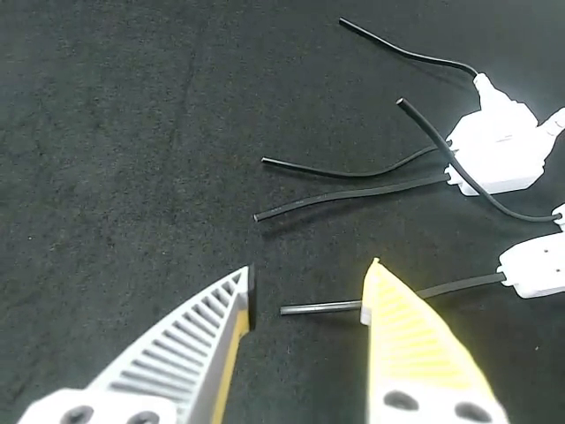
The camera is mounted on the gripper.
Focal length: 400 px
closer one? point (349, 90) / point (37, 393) Point (37, 393)
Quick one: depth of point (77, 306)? 21.3 cm
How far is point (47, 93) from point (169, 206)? 12.7 cm
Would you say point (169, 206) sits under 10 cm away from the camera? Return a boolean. False
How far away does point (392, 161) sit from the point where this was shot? 27.3 cm
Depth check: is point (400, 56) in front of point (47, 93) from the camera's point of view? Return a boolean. False
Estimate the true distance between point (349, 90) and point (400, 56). 6.0 cm
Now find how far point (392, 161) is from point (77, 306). 21.1 cm
